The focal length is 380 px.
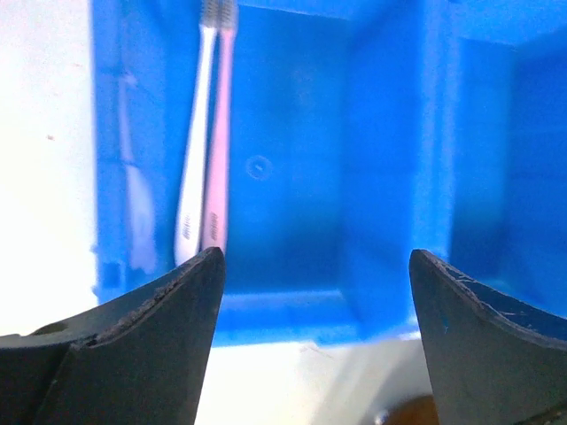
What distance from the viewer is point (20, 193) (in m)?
0.258

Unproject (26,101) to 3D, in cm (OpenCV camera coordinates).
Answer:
(-15.8, -6.9, 25.0)

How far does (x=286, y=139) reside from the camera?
281 millimetres

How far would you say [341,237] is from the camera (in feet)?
0.954

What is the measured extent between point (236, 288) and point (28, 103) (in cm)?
17.7

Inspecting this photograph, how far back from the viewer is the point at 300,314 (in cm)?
26.3

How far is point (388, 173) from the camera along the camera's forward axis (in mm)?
221

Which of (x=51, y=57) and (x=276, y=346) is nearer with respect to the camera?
(x=51, y=57)

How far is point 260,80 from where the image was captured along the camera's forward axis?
0.273 metres

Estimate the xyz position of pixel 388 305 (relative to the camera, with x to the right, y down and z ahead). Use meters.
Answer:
(0.061, 0.054, 0.216)

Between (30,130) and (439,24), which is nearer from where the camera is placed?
(439,24)

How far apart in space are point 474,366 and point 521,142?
0.946 feet

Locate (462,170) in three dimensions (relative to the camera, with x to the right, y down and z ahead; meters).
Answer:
(0.151, -0.036, 0.308)

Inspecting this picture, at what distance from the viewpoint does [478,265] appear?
318 millimetres

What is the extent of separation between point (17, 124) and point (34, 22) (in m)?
0.063

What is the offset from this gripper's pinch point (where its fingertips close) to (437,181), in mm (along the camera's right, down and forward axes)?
(68, -36, 45)

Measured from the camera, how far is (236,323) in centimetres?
25.4

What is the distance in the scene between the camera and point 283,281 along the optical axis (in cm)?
29.0

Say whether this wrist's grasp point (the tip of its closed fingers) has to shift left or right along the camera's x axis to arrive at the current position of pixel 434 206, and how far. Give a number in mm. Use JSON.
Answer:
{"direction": "right", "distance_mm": 67}

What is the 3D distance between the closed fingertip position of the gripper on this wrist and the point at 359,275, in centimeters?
11.9

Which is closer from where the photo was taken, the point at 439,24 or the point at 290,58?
the point at 439,24

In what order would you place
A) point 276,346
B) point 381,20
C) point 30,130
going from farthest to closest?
point 276,346, point 30,130, point 381,20

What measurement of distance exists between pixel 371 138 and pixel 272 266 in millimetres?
118

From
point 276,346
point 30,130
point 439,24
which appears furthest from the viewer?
point 276,346

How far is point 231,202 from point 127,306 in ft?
0.613

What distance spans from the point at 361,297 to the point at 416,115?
0.124 metres

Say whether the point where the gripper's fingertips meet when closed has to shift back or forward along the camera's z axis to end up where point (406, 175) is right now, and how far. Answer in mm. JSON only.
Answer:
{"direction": "forward", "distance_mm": 53}
